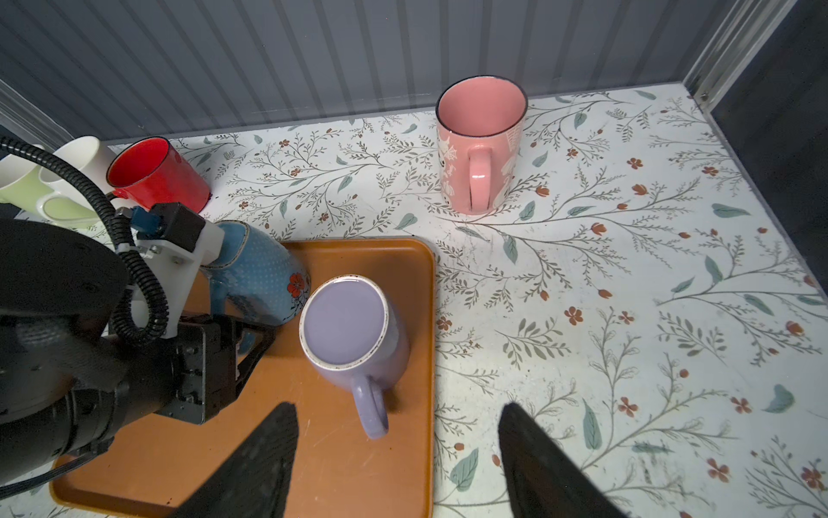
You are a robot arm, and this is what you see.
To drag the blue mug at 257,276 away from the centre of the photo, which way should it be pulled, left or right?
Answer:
left
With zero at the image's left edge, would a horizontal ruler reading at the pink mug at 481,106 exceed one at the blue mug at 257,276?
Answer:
yes
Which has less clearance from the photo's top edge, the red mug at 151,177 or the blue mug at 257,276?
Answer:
the red mug
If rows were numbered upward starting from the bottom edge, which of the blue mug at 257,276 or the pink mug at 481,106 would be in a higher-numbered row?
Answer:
the pink mug
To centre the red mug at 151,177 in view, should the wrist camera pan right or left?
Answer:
left
